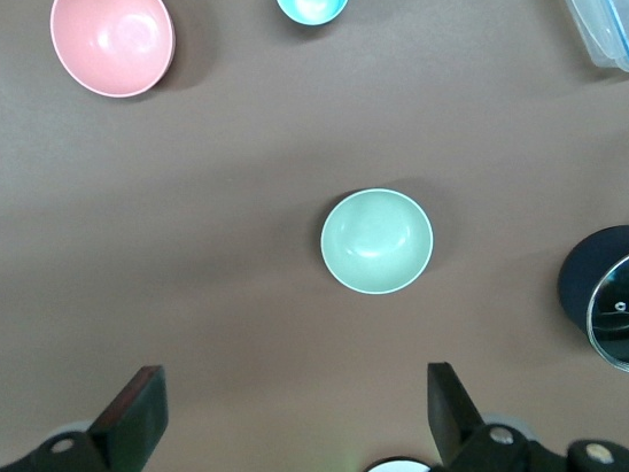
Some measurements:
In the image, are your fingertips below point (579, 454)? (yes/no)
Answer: No
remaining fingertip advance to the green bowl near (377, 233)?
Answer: 42.1cm
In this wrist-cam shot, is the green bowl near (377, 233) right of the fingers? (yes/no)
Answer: Yes
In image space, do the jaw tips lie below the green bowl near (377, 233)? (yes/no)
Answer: Yes
